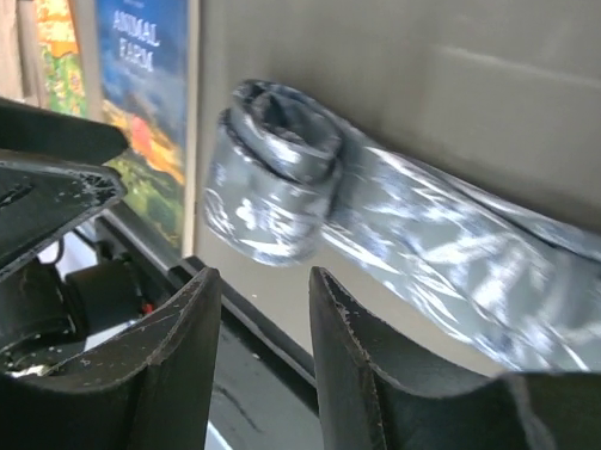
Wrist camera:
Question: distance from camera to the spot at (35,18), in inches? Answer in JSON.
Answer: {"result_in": 17.6}

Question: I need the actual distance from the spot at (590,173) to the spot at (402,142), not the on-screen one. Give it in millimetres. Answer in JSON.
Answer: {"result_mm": 70}

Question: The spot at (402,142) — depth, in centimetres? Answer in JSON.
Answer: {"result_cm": 19.6}

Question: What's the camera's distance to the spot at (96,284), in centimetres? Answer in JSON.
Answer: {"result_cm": 41.3}

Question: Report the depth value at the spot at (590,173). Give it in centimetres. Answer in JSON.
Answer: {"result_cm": 14.9}

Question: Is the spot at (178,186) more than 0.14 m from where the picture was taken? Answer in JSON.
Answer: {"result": true}

